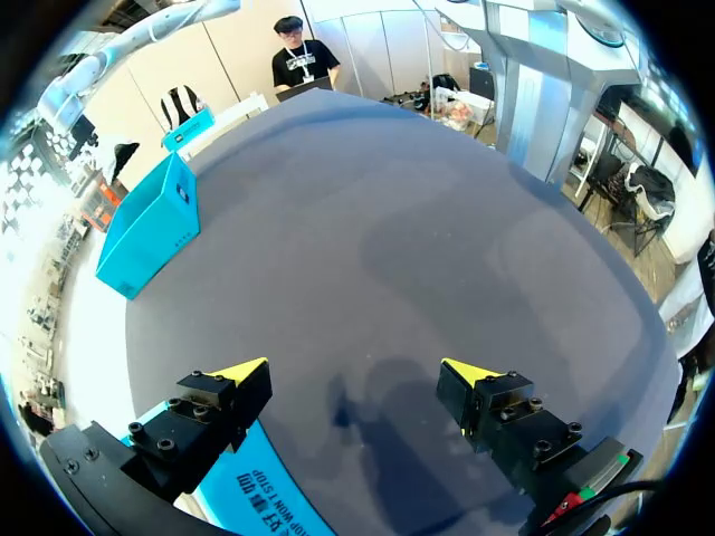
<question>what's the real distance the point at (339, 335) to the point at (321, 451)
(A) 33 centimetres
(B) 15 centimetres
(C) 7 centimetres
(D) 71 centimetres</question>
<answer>(B)</answer>
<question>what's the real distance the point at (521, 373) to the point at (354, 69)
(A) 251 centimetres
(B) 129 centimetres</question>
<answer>(A)</answer>
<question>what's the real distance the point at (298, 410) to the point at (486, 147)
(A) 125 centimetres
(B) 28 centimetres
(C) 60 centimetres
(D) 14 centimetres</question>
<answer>(C)</answer>
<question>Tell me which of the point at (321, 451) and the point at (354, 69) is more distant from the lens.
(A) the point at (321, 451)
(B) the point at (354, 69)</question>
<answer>(B)</answer>
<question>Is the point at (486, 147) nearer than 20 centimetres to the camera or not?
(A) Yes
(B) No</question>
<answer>(B)</answer>
